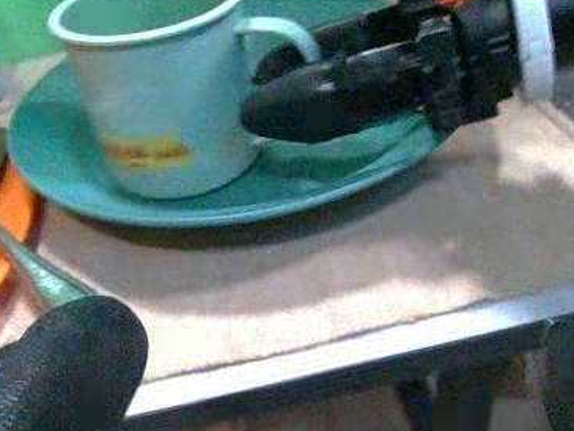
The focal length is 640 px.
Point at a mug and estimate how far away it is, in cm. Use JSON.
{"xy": [153, 35], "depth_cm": 23.1}
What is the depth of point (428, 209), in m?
0.265
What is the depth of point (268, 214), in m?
0.233
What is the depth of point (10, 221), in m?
0.279
